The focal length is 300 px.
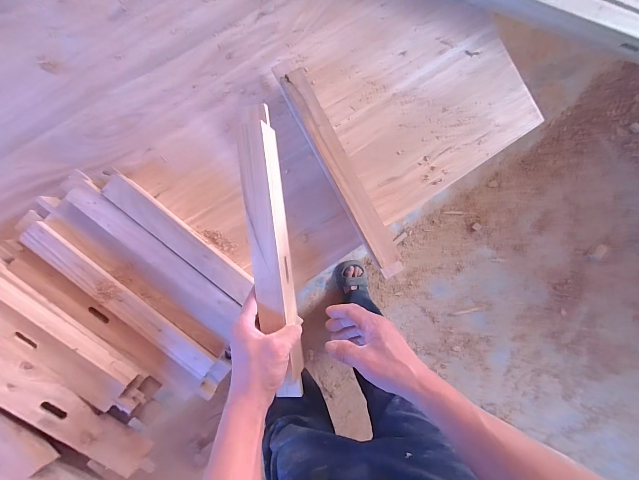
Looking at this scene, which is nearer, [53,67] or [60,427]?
[60,427]

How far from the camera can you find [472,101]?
55.3 cm

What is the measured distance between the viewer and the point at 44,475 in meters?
0.41

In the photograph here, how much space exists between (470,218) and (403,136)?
0.80 metres

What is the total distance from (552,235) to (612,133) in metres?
0.44

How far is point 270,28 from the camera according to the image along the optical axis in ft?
1.68

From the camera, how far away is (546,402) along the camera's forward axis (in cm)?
129.0

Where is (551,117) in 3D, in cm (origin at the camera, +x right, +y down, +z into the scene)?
(86.7, -45.8, 113.7)

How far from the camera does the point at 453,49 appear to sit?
0.54 meters

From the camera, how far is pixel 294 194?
54.0cm

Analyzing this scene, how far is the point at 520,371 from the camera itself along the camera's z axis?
4.181 ft

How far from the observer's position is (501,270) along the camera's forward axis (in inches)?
48.27

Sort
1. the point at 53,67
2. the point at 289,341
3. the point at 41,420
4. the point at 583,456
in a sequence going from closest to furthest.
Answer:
1. the point at 289,341
2. the point at 41,420
3. the point at 53,67
4. the point at 583,456

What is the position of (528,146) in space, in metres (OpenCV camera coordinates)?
(0.793, -0.355, 1.151)

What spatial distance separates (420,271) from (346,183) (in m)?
0.83

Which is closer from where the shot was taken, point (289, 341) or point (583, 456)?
point (289, 341)

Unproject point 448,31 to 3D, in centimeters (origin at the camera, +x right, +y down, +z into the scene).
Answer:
(22.9, -36.9, 53.9)

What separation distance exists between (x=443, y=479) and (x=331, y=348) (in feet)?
0.97

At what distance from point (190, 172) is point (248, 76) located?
0.19 metres

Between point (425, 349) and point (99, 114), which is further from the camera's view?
point (425, 349)

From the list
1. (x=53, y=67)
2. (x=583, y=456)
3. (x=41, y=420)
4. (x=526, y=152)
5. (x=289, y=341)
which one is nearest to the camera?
(x=289, y=341)

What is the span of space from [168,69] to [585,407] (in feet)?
6.17

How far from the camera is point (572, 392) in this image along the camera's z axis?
1.30 meters
